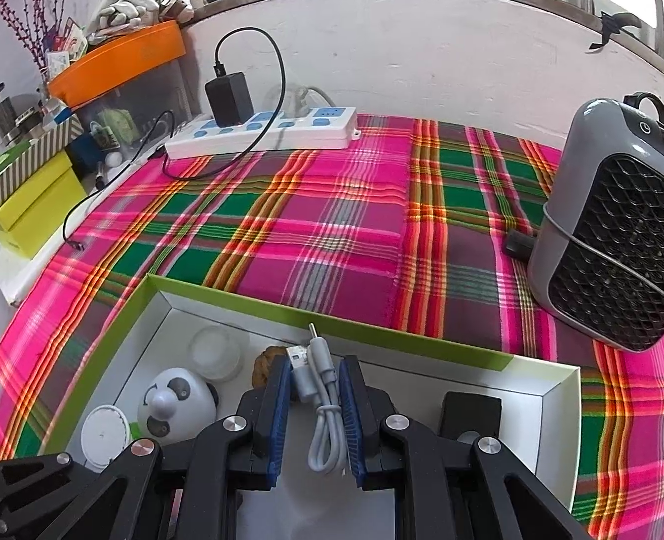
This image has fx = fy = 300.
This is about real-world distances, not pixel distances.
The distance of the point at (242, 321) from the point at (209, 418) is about 5.5 centimetres.
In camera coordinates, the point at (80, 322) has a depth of 18.6 centimetres.
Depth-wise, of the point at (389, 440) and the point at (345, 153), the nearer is the point at (389, 440).
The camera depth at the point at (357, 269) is 19.2 centimetres.
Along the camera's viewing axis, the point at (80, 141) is 37.9 centimetres out.
